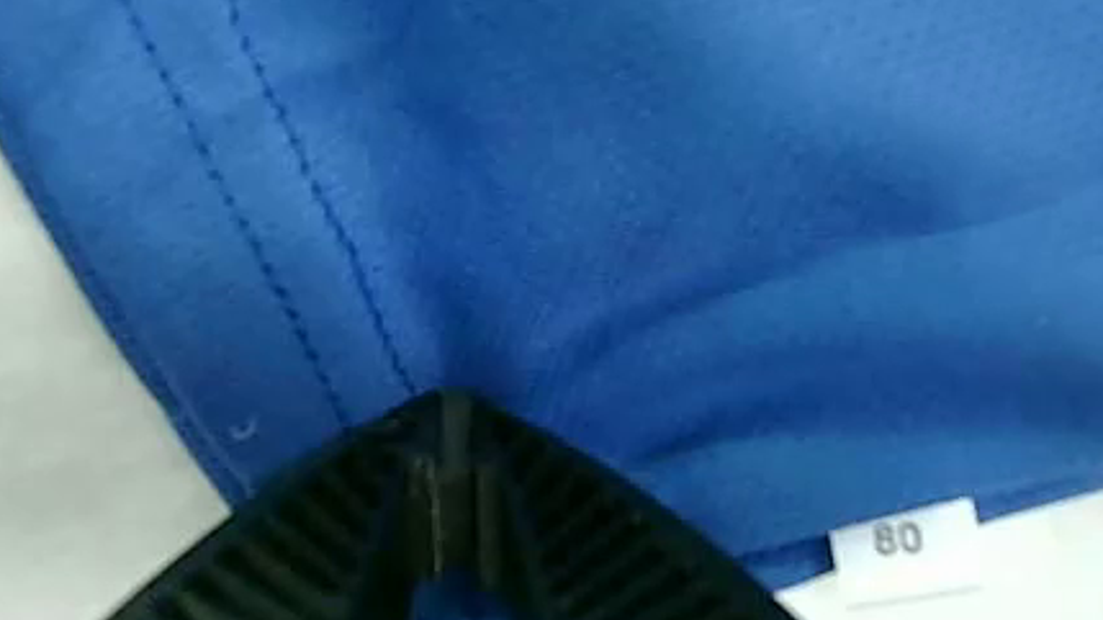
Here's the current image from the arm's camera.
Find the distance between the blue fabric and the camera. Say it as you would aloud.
twelve centimetres
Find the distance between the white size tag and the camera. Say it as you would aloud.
thirteen centimetres
